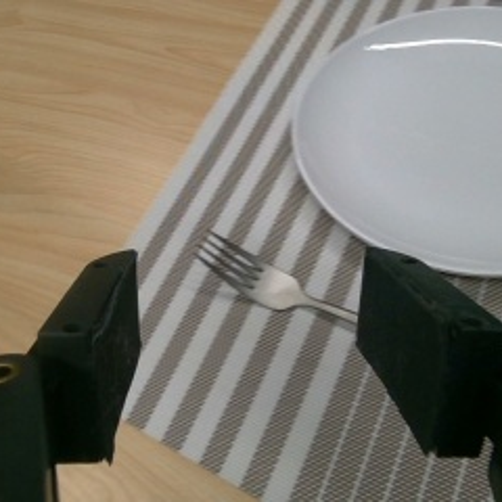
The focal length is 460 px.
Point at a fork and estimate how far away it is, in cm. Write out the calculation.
Pixel: (262, 277)
Edge pixels: (264, 306), (282, 273)
Size in pixels = √((282 - 264)² + (306 - 273)²) = 38 px
True size ≈ 2.2 cm
Depth = focal length · true size / size in pixels = 460 · 2.2 / 38 = 26.6 cm
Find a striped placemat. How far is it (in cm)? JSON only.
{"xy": [272, 385], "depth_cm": 23.4}
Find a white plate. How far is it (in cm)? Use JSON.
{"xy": [480, 134], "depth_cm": 27.6}
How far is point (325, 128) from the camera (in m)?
0.290
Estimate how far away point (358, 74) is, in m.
0.309
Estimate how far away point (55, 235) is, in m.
0.309
